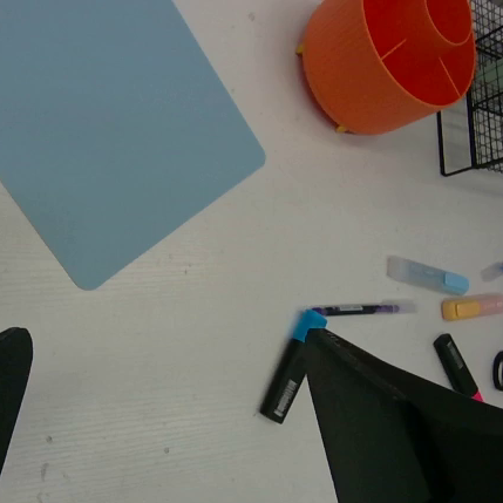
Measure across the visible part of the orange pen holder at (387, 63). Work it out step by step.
Actual size ≈ 16.4 cm
Edges: (304, 66), (474, 66)
Size in pixels = 474 - 304 = 170 px
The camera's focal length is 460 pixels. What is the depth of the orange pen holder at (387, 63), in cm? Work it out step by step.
Distance from the camera = focal length × actual size / size in pixels = 460 × 16.4 / 170 = 44.4 cm
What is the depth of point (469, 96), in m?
0.55
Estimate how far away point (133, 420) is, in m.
0.35
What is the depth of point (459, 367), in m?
0.50
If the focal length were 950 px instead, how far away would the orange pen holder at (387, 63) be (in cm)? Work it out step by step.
Distance from the camera = focal length × actual size / size in pixels = 950 × 16.4 / 170 = 91.6 cm
